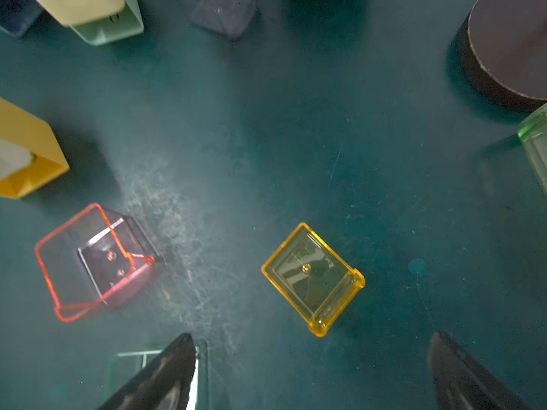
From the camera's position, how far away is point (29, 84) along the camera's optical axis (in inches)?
10.95

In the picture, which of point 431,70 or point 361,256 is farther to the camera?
point 431,70

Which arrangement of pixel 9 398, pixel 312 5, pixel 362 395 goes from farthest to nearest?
pixel 312 5 > pixel 9 398 > pixel 362 395

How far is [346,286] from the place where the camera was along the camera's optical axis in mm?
193

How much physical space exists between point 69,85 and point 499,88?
409 millimetres

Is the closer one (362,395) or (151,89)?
(362,395)

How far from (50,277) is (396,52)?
0.36m

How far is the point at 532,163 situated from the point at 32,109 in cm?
46.3

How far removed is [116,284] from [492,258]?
12.19 inches

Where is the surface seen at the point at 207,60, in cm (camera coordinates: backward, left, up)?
(-26.4, 6.4, 13.5)

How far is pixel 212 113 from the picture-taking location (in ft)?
0.82

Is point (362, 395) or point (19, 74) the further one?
point (19, 74)

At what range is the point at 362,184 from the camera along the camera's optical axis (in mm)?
217

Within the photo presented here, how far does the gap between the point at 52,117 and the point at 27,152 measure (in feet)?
0.25

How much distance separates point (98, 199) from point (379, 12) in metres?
0.32

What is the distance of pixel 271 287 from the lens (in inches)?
8.12

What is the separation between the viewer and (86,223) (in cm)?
23.8

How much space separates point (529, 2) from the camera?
8.52 inches

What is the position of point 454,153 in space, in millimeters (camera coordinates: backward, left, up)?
(-213, -168, 44)

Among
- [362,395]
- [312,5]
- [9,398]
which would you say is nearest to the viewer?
[362,395]

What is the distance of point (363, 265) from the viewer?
0.660ft

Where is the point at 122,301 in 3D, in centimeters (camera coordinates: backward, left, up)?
(-21.9, 11.7, -7.1)

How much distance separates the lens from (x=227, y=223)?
223mm
